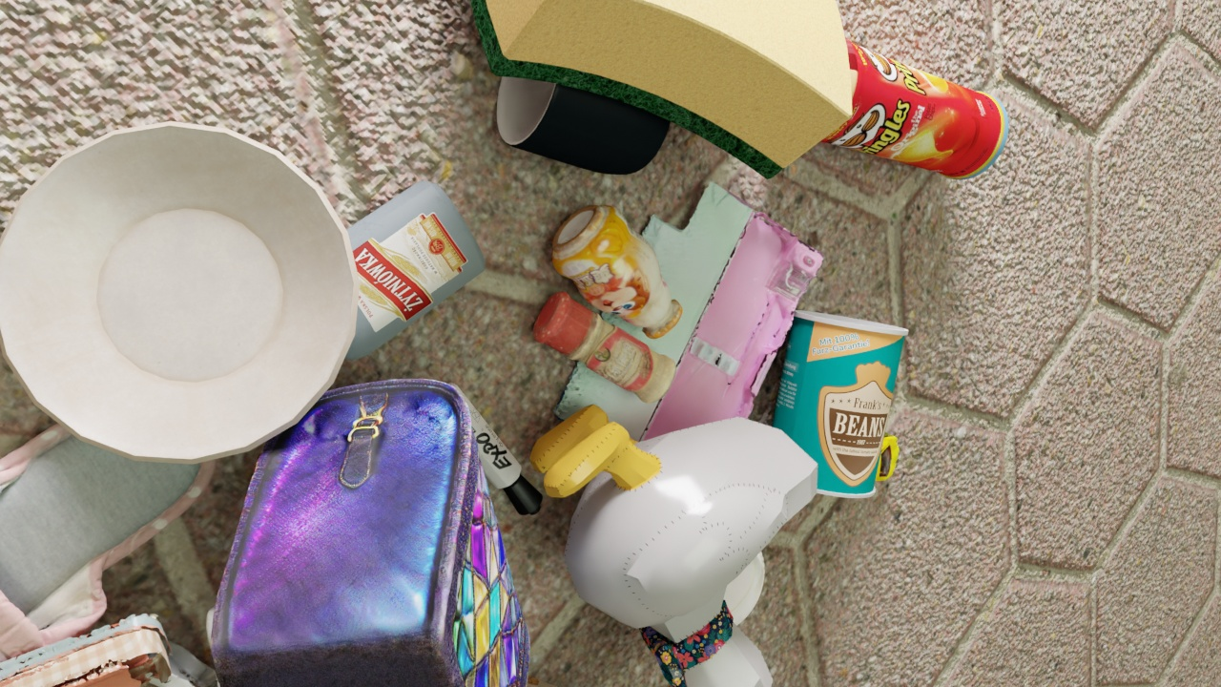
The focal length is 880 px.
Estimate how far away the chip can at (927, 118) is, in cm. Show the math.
Edge pixels: (853, 96), (1006, 139)
True span across the view ≈ 13.6 cm
Span in the image = √((1006 - 853)² + (139 - 96)²) = 159 px
Depth = focal length × true span / span in the image = 880 × 13.6 / 159 = 75.3 cm
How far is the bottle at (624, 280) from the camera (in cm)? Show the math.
Edge pixels: (566, 218), (670, 330)
True span across the view ≈ 11.3 cm
Span in the image = √((670 - 566)² + (330 - 218)²) = 153 px
Depth = focal length × true span / span in the image = 880 × 11.3 / 153 = 65.0 cm
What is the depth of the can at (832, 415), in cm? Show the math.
Edge pixels: (840, 316), (840, 496)
True span across the view ≈ 15.8 cm
Span in the image = 496 - 316 = 180 px
Depth = focal length × true span / span in the image = 880 × 15.8 / 180 = 77.2 cm
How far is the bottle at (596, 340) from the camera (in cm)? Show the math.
Edge pixels: (540, 311), (670, 385)
True span across the view ≈ 11.2 cm
Span in the image = √((670 - 540)² + (385 - 311)²) = 150 px
Depth = focal length × true span / span in the image = 880 × 11.2 / 150 = 65.7 cm
